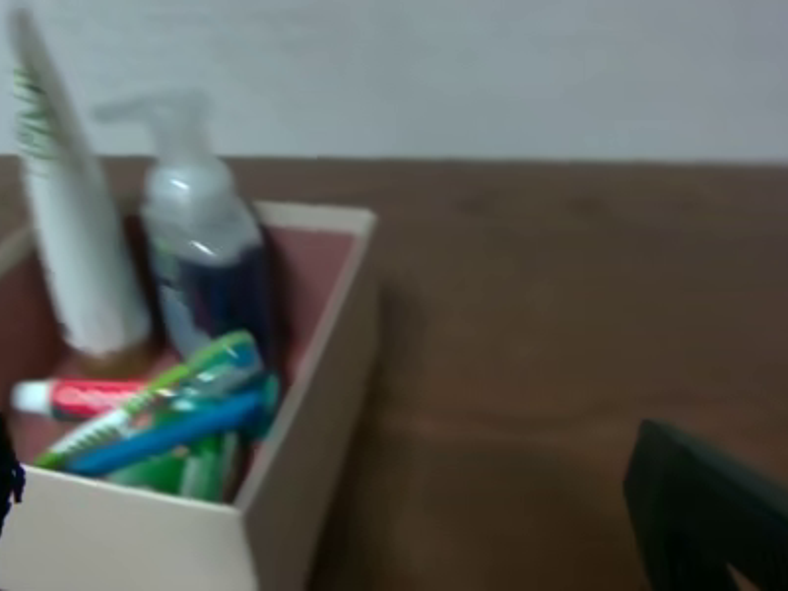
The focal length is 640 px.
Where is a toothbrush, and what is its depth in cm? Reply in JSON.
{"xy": [227, 357], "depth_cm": 31.0}
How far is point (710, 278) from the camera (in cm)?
41.6
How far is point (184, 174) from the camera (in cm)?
30.6
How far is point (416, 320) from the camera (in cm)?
40.3
